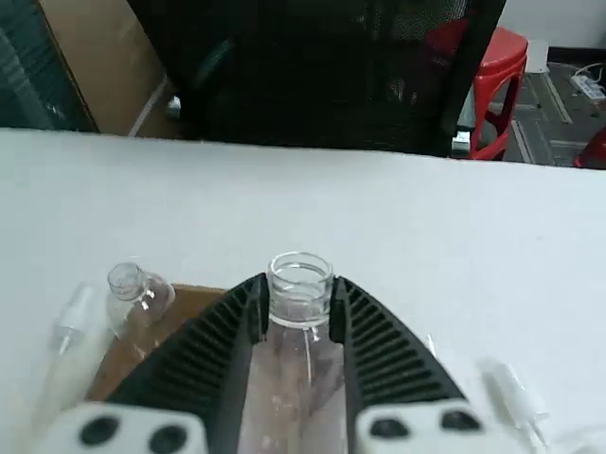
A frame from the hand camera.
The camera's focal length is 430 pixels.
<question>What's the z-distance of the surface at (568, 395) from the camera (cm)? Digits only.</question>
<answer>31</answer>
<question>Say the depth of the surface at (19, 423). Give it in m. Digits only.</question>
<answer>0.28</answer>
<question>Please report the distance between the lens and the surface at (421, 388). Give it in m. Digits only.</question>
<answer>0.09</answer>
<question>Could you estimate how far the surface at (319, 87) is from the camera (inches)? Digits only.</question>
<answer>25</answer>
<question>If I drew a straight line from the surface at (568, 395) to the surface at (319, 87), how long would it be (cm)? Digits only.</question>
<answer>49</answer>
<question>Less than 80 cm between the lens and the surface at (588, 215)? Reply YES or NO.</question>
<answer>YES</answer>
